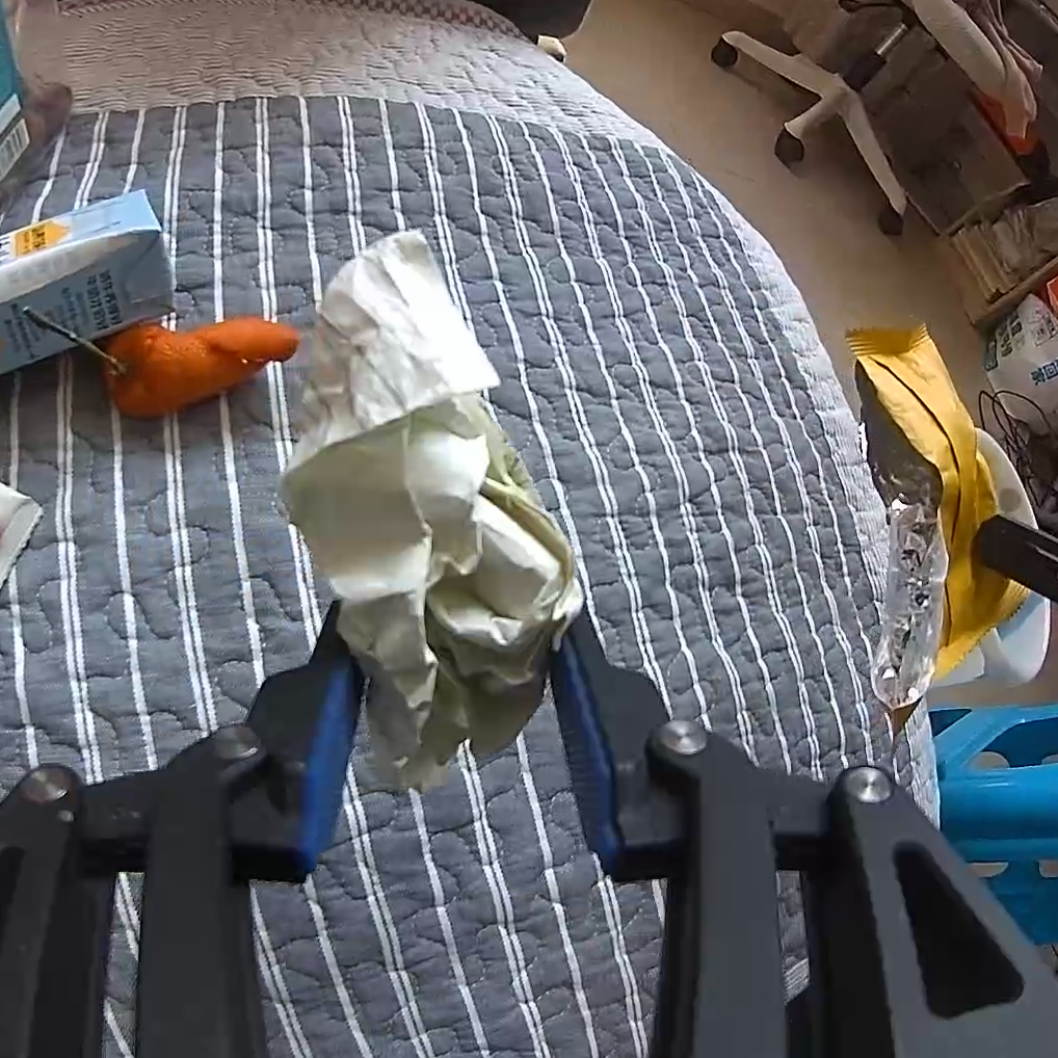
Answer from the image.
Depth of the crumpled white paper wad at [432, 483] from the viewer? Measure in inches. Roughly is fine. 4 inches
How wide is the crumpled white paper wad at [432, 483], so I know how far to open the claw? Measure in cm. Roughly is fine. 4 centimeters
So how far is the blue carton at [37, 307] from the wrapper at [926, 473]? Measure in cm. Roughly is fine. 29 centimeters
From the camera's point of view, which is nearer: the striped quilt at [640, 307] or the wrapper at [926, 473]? The wrapper
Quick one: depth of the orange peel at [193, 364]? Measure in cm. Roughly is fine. 21 centimeters
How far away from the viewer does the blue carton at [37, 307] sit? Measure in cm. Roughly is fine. 18 centimeters
